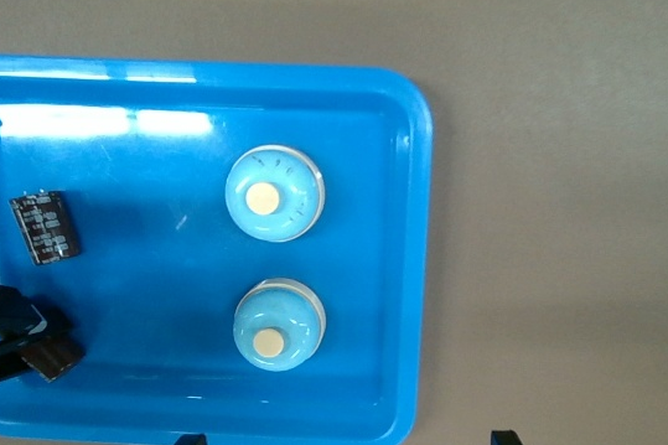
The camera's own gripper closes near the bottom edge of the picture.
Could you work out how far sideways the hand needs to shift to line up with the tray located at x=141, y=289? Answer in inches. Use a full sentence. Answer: Relative to the jaws, the side-to-side position of the tray located at x=141, y=289 is 6.4 inches left.
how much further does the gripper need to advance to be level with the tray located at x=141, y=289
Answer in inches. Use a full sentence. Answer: The along-axis distance from the fingertips to the tray located at x=141, y=289 works out to 7.5 inches.
